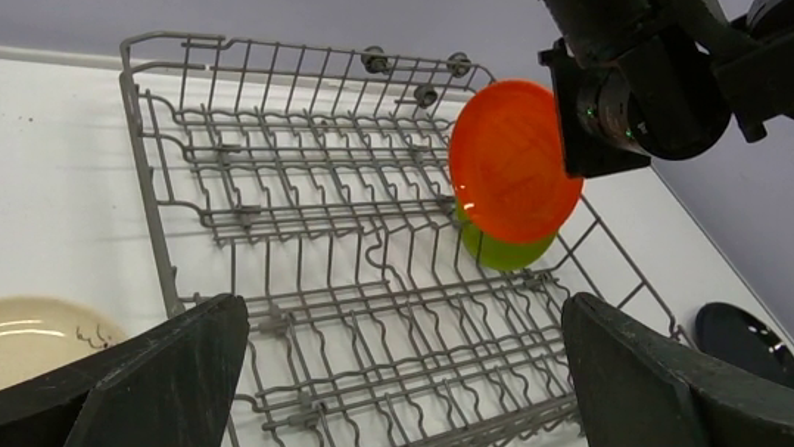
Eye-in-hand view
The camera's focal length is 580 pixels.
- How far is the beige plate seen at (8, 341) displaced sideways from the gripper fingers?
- 28.0cm to the left, more or less.
